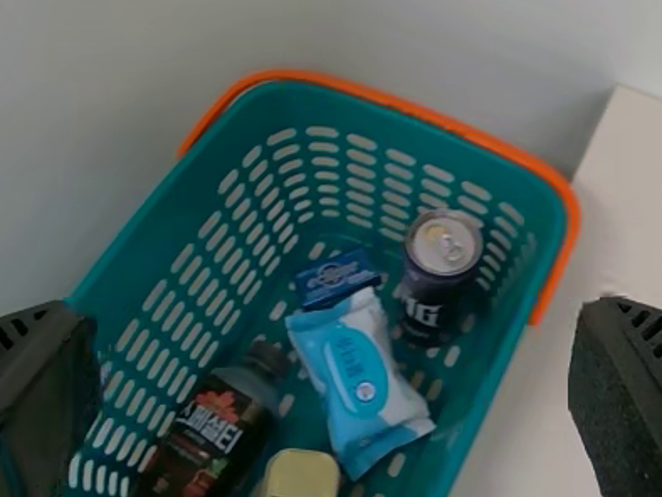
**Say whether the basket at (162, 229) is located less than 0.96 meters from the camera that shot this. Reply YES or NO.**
YES

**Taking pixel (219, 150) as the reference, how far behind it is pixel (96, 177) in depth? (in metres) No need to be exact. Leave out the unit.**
0.07

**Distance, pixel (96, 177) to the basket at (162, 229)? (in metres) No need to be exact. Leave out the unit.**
0.13

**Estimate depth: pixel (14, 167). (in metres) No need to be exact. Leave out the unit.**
0.48

